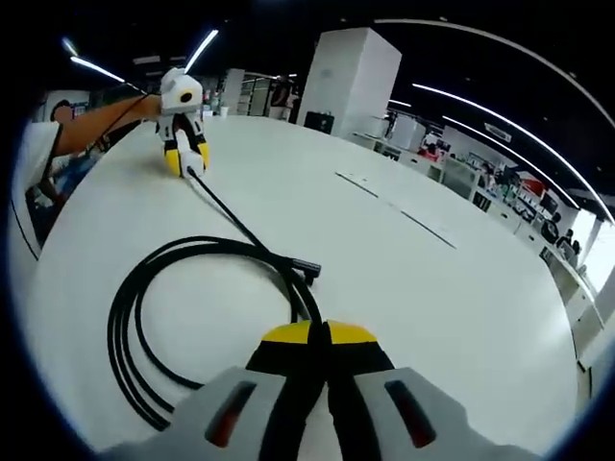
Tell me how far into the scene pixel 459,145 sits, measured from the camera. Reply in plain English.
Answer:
It's 4517 mm away.
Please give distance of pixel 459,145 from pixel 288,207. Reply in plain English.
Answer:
The distance is about 6541 mm.
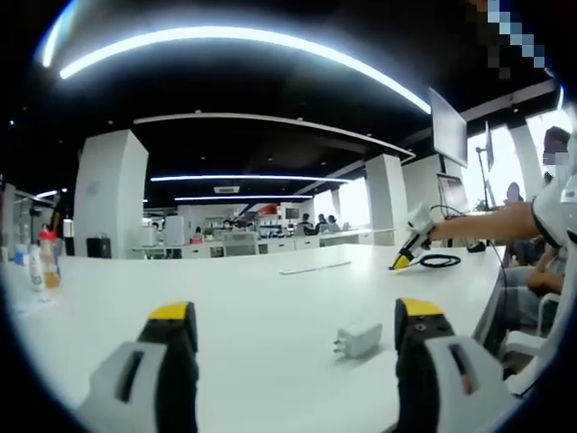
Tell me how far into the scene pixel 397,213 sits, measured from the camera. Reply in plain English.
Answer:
It's 4260 mm away.
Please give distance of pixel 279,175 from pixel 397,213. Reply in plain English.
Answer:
The distance is about 3501 mm.
